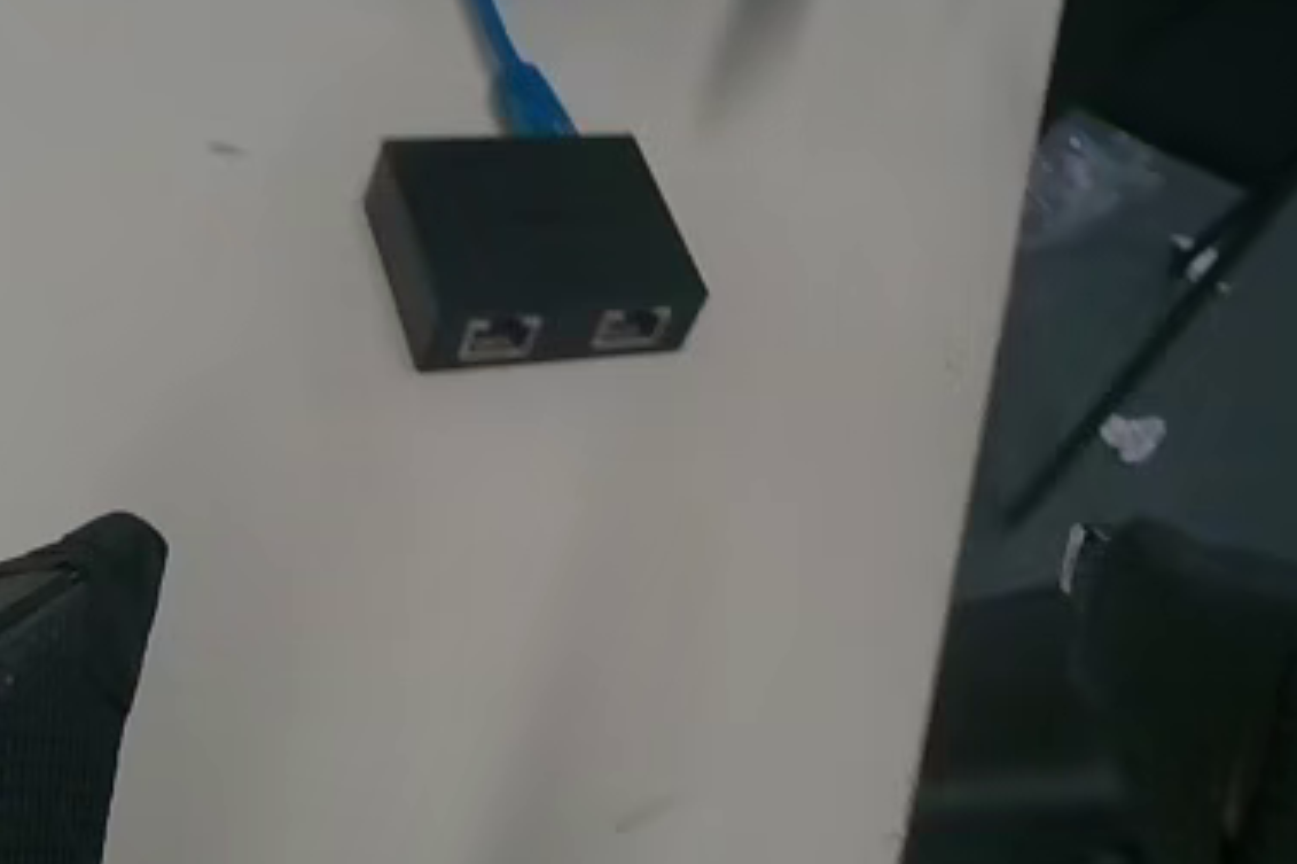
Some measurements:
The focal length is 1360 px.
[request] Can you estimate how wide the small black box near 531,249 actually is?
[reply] Probably around 0.056 meters.
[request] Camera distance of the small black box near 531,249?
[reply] 0.246 meters.
